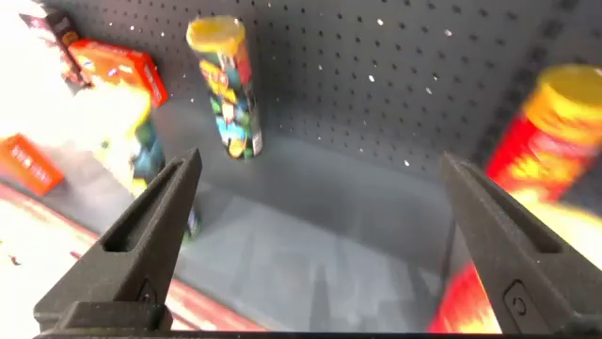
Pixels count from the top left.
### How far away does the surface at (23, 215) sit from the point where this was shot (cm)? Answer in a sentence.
Measured from the camera, the surface at (23, 215) is 48.3 centimetres away.

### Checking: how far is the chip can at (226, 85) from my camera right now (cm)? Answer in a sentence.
The chip can at (226, 85) lies at roughly 40.8 centimetres from the camera.

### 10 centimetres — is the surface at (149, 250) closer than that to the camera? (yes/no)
yes

